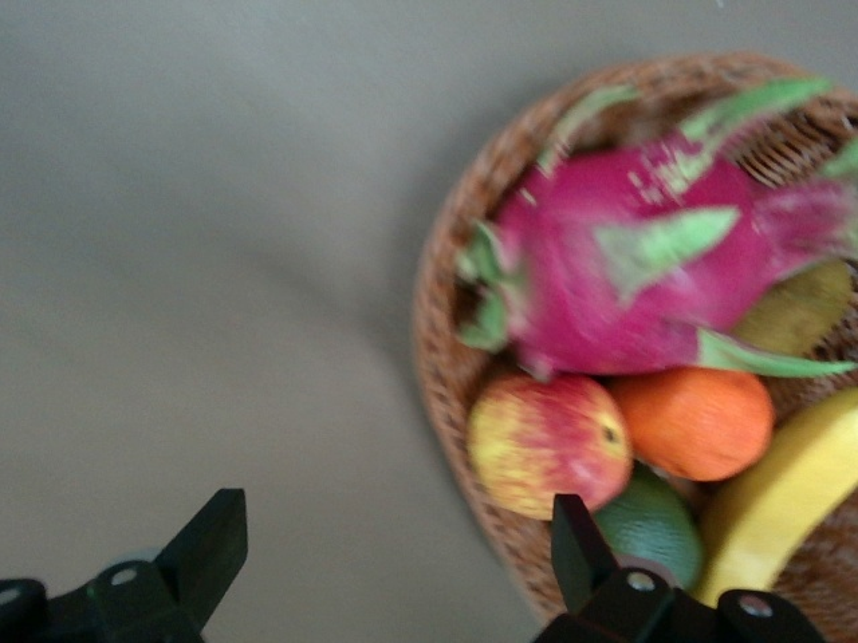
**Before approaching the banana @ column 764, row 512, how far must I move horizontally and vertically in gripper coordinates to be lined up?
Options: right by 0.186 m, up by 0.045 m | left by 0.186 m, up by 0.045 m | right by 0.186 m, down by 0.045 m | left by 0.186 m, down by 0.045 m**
right by 0.186 m, down by 0.045 m

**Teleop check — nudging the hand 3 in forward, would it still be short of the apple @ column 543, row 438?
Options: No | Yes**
No

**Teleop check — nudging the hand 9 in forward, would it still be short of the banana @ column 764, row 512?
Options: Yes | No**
No

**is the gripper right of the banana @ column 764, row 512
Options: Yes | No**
No

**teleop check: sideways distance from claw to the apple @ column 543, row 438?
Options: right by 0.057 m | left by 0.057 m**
right by 0.057 m

